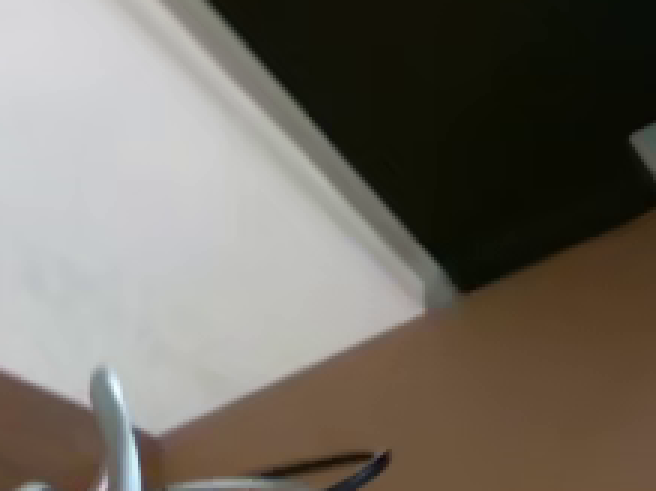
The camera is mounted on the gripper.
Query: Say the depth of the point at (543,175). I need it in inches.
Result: 41.9
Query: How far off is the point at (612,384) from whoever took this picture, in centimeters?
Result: 99.1
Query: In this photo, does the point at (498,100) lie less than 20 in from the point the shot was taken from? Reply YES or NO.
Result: NO
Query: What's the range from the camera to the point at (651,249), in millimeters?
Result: 1028
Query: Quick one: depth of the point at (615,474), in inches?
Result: 37.8
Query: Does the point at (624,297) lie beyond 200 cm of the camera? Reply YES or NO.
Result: NO
